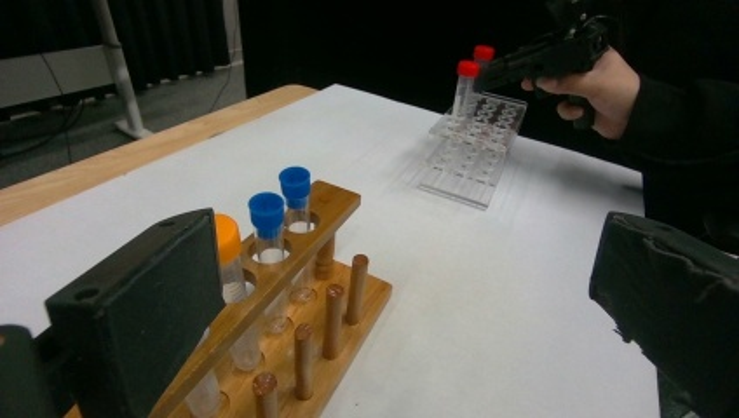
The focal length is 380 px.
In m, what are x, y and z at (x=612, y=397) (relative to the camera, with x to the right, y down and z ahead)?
(0.159, 0.123, 0.245)

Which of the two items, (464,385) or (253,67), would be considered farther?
(253,67)

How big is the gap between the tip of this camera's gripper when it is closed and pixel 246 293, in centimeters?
10.2

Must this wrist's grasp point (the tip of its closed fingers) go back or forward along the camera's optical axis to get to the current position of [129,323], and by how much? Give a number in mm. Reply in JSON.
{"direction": "back", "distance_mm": 54}

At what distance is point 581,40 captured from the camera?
14.76 inches

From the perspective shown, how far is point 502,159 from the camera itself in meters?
0.471

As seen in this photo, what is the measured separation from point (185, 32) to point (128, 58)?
37.4cm

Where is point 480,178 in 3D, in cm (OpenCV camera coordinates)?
(11.7, -3.3, 40.0)

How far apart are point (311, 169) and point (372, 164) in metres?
0.075

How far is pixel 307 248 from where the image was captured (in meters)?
0.210

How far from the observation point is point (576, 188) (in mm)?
460

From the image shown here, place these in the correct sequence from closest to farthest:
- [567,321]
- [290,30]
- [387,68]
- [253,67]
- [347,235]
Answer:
[567,321]
[347,235]
[387,68]
[290,30]
[253,67]

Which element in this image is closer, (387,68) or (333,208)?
(333,208)

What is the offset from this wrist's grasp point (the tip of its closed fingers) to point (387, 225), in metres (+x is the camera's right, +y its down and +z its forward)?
(0.008, 0.008, 0.257)

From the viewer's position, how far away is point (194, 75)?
2.431m

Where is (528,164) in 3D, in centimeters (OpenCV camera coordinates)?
(21.2, -6.0, 50.2)

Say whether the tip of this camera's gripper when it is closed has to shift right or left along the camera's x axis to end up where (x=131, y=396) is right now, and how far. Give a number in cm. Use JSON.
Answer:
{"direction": "left", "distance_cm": 4.8}

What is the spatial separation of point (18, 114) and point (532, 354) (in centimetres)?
233.1

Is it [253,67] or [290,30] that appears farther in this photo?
[253,67]

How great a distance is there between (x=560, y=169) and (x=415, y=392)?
0.383 m

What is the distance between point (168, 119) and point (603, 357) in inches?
82.96

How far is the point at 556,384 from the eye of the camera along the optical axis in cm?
24.9

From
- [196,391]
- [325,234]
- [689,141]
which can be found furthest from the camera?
[689,141]

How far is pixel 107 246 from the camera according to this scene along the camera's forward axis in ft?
1.024

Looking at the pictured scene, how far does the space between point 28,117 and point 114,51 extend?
68.4cm

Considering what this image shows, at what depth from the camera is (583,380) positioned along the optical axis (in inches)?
9.97

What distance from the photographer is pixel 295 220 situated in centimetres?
21.2
